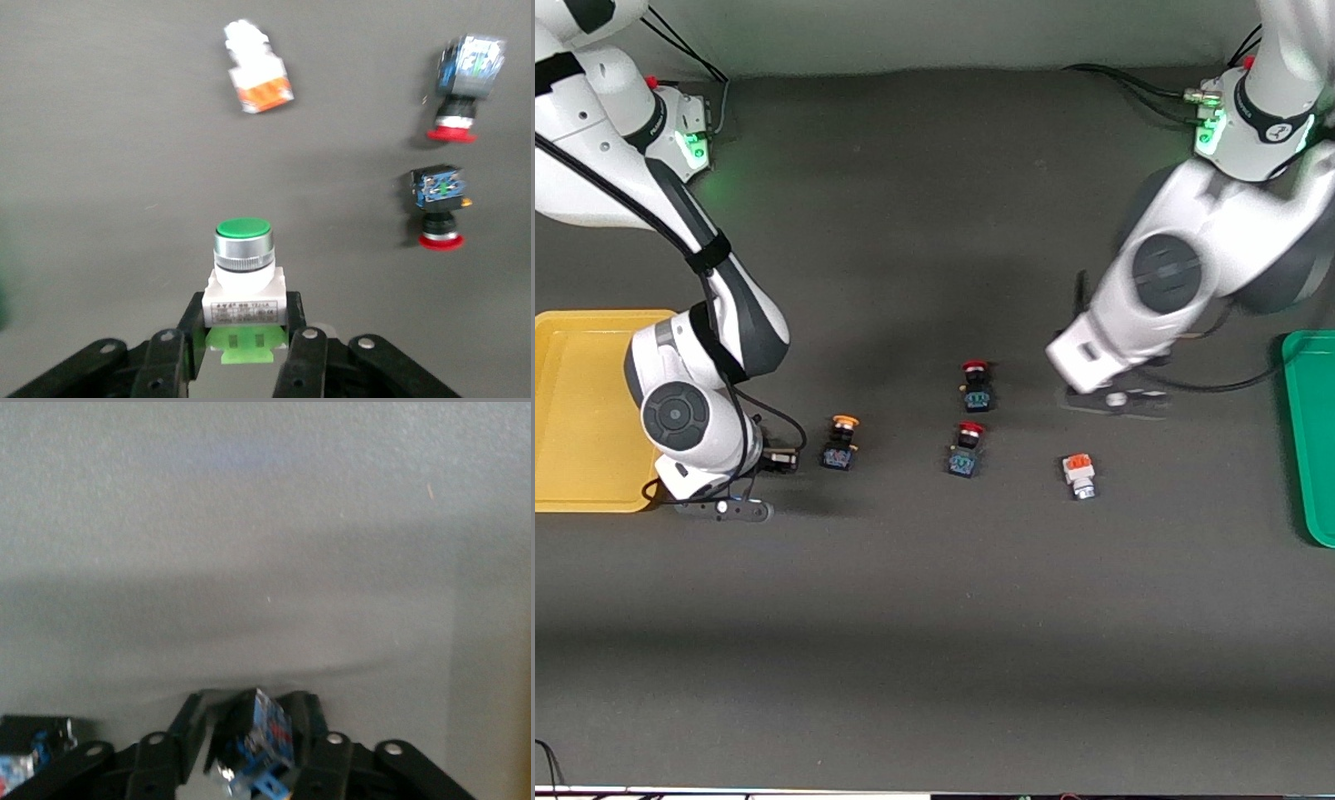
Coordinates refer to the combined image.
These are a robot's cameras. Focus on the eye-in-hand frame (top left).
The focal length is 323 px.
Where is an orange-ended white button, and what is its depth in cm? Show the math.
Pixel: (256, 70)
Endpoints: (238, 20), (270, 107)
Apparent size = √((270 - 238)² + (107 - 20)²) = 93 px
True size ≈ 7.6 cm
Depth = focal length × true size / apparent size = 323 × 7.6 / 93 = 26.4 cm
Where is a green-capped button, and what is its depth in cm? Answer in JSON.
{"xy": [245, 274], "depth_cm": 13.7}
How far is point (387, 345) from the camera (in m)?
0.109
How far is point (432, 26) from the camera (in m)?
0.265
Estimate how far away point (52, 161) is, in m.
0.296
